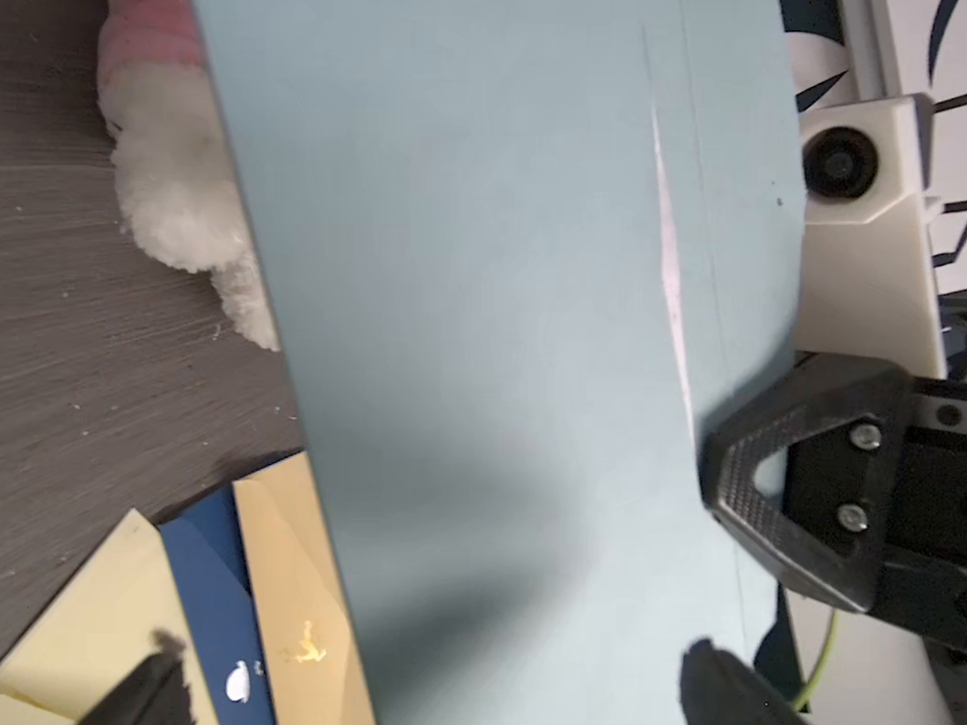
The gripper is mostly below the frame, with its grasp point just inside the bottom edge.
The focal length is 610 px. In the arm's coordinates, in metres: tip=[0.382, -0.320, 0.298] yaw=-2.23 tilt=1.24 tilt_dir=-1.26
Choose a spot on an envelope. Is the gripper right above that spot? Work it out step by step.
Envelope: pixel (323, 710)
Going straight down, the gripper lands at: (428, 687)
Error right in the picture: about 0.263 m, after correcting for the viewing angle (in raw pixels, the point is left of the landing spot)
Error up in the picture: about -0.035 m
Picture right, in the arm's axes = (cos(yaw), sin(yaw)) = (cos(-2.23), sin(-2.23)) = (-0.612, -0.790)
Picture up, in the arm's axes = (-sin(yaw), cos(yaw)) = (0.790, -0.612)
Move = error right * picture right + error up * picture up = 0.263 * (-0.612, -0.790) + (-0.035) * (0.790, -0.612) = (-0.189, -0.186) m
New position = tip + move = (0.382, -0.320) + (-0.189, -0.186) = (0.193, -0.506) m
Distance to move = sqrt((-0.189)^2 + (-0.186)^2) = 0.265 m
Lined up (within 0.02 m)? 0.265 >= 0.02, so no
